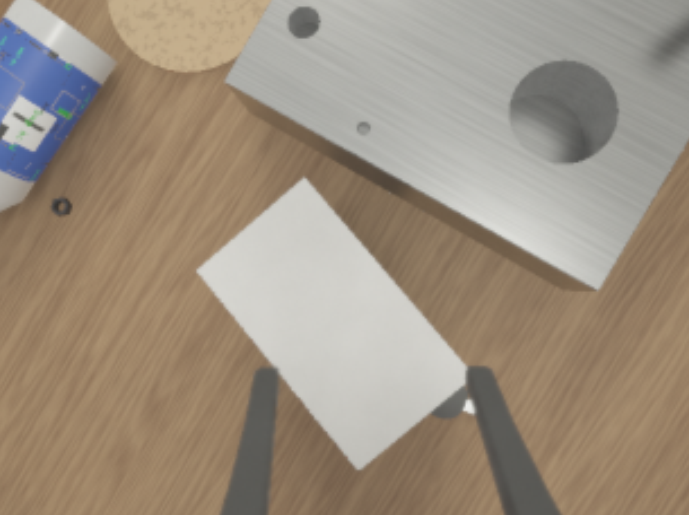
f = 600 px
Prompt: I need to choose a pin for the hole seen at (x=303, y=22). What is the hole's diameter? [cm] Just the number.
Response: 1.6

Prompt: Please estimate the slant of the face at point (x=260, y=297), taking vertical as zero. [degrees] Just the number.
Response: 90

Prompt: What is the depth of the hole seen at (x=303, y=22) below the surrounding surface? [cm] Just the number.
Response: 1.8

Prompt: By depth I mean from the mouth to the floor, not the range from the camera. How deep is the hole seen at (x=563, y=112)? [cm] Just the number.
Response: 4.9

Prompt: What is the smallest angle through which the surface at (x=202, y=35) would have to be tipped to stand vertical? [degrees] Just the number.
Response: 90

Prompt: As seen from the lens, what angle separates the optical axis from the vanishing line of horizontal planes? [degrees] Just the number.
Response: 85

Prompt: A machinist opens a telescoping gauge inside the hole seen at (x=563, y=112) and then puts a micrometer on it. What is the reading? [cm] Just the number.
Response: 4.7

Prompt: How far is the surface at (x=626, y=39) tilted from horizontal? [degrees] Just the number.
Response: 0

